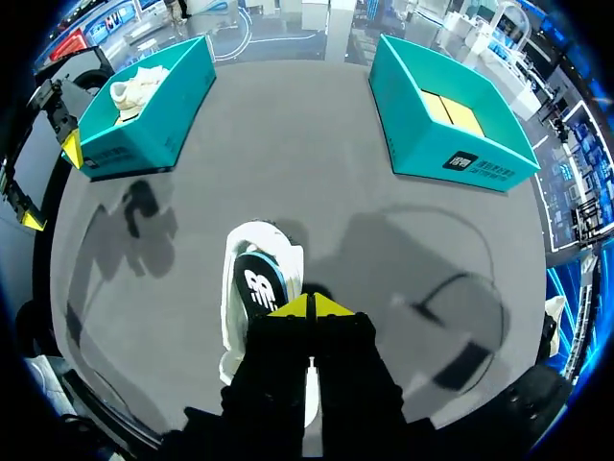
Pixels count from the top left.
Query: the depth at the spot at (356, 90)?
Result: 0.394 meters
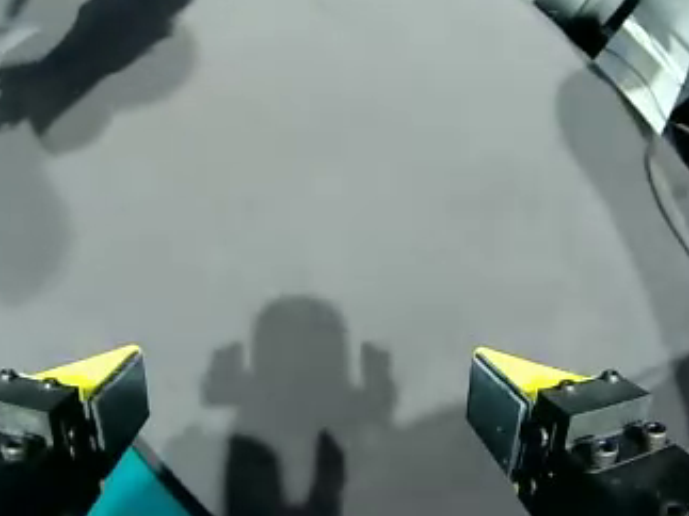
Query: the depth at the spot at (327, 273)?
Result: 0.343 meters
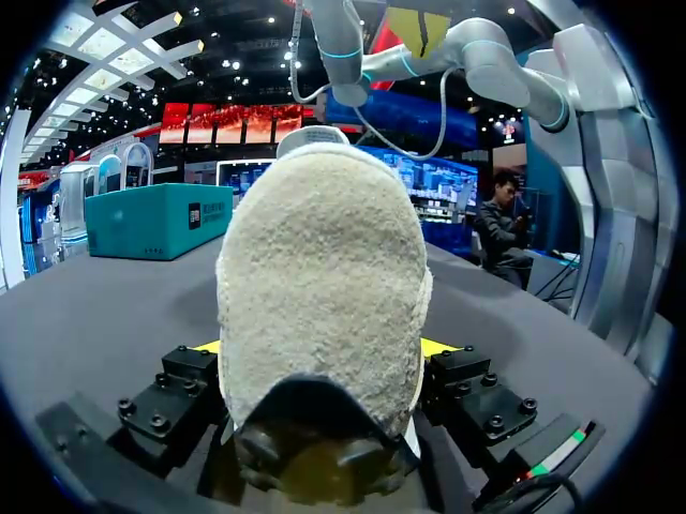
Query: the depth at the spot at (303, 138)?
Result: 0.170 meters
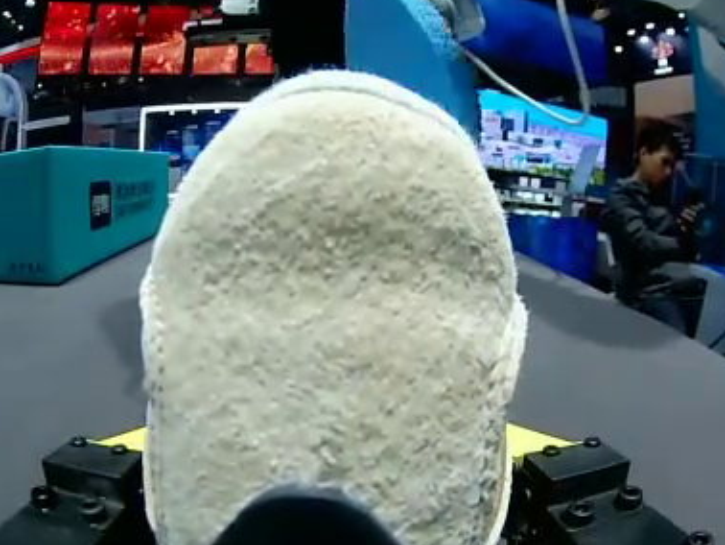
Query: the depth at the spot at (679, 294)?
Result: 1.070 meters
